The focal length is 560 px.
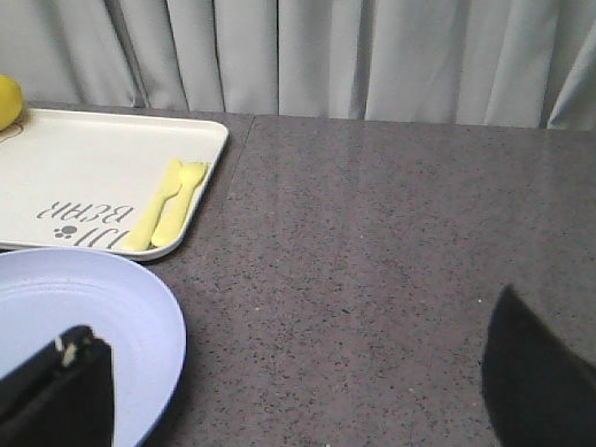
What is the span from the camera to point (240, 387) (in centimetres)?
37.5

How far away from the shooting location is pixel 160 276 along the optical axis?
18.23 inches

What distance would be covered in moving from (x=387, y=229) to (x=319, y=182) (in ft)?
0.337

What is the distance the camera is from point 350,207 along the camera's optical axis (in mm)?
557

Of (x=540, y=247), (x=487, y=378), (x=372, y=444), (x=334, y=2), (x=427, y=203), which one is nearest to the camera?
(x=487, y=378)

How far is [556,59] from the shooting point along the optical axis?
674 millimetres

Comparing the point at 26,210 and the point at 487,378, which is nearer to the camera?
the point at 487,378

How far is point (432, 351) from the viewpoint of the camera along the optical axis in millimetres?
406

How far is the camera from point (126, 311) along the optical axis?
1.360 feet

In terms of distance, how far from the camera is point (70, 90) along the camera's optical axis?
0.742 m

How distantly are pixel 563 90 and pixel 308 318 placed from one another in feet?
1.551

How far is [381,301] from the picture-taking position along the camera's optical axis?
44.6cm

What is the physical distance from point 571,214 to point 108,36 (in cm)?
55.2

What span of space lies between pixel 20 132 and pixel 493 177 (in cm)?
54.2

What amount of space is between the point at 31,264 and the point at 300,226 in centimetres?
22.9

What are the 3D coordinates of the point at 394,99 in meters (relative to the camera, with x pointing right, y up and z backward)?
(0.121, 0.156, -0.713)

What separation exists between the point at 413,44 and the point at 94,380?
63.7 cm

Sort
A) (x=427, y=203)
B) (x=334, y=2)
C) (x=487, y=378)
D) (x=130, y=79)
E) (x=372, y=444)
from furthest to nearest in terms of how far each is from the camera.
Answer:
(x=130, y=79) → (x=334, y=2) → (x=427, y=203) → (x=372, y=444) → (x=487, y=378)

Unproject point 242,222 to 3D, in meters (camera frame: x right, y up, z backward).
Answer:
(-0.052, 0.001, -0.529)

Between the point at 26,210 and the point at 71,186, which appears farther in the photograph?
the point at 71,186

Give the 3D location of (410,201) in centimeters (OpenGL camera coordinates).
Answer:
(11.2, 2.2, -56.8)

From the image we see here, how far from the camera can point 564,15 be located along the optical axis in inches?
25.24
